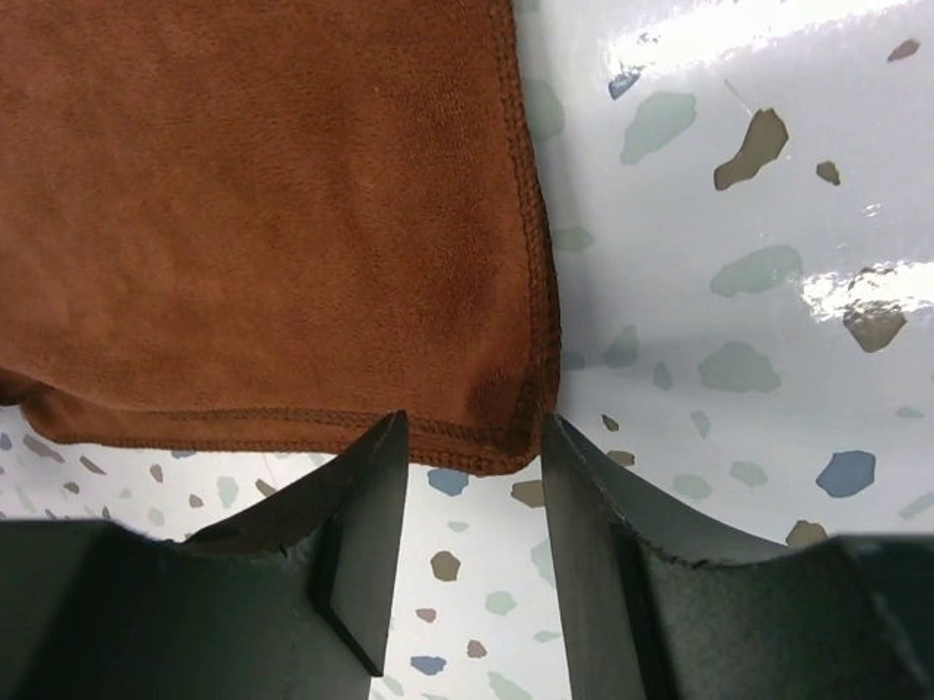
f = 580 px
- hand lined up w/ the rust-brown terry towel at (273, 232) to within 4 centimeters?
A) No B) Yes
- A)
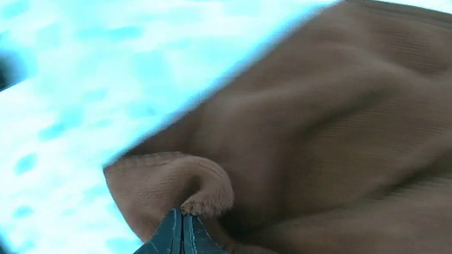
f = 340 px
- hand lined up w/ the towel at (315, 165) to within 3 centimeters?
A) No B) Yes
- A)
